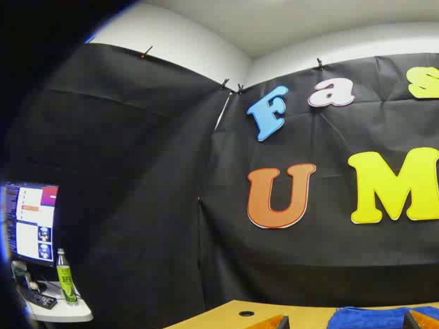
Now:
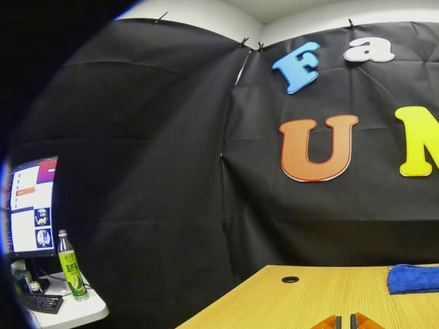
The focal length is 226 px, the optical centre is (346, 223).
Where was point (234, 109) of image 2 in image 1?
[212, 154]
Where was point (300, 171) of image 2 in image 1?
[262, 218]
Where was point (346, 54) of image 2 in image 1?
[310, 99]
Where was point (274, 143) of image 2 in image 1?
[242, 190]
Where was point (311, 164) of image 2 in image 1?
[272, 211]
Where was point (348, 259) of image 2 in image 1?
[303, 299]
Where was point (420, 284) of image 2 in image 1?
[355, 326]
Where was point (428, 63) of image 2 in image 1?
[387, 102]
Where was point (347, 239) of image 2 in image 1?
[301, 281]
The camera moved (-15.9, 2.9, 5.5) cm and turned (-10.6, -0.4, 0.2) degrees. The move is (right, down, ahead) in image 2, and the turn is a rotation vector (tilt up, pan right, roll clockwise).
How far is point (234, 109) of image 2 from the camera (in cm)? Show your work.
In image 1: (212, 154)
Lens distortion: too large to triangulate
Depth ≈ 82.4 cm
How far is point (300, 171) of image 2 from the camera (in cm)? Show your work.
In image 1: (262, 218)
Lens distortion: too large to triangulate
Depth ≈ 79.4 cm
